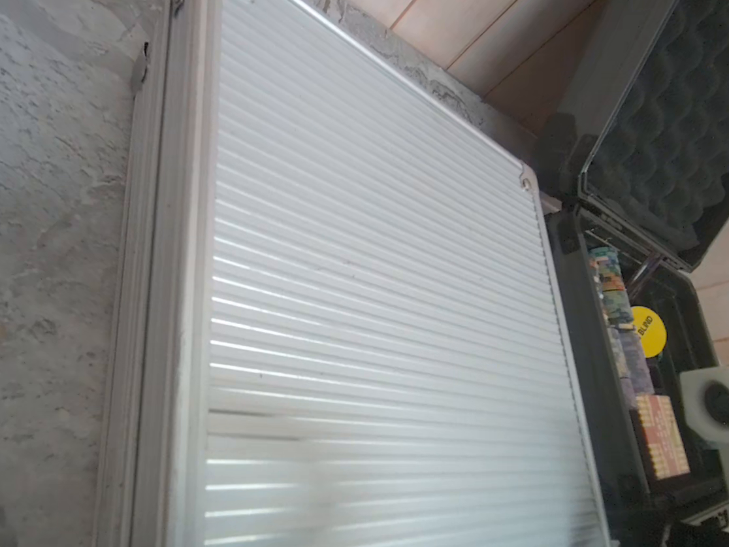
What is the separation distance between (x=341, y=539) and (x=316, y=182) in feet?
0.31

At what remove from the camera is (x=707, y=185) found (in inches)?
20.07

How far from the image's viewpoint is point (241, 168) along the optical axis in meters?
0.12

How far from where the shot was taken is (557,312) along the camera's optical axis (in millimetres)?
232

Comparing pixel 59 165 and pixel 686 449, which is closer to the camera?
pixel 59 165

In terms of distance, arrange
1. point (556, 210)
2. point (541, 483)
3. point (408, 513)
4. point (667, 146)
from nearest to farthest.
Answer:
1. point (408, 513)
2. point (541, 483)
3. point (556, 210)
4. point (667, 146)

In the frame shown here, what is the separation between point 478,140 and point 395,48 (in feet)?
0.49

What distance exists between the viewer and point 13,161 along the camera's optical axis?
0.13 meters

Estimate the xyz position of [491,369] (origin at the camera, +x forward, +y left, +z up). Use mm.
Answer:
(174, -47, -35)

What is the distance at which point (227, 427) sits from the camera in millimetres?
92

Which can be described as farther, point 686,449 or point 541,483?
point 686,449

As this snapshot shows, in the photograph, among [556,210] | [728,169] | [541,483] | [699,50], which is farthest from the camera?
[728,169]

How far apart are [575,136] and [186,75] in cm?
30.2

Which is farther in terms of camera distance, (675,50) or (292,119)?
(675,50)

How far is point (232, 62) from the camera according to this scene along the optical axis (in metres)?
0.13

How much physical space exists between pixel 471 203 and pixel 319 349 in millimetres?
113

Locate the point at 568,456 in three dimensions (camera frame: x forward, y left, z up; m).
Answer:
(0.195, -0.085, -0.074)

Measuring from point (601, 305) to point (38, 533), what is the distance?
1.106 feet

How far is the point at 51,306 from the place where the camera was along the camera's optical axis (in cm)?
12.6

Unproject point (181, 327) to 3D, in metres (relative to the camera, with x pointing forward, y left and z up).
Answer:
(0.090, 0.040, -0.011)

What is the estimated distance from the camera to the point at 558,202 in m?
0.37

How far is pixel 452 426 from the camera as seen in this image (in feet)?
0.48
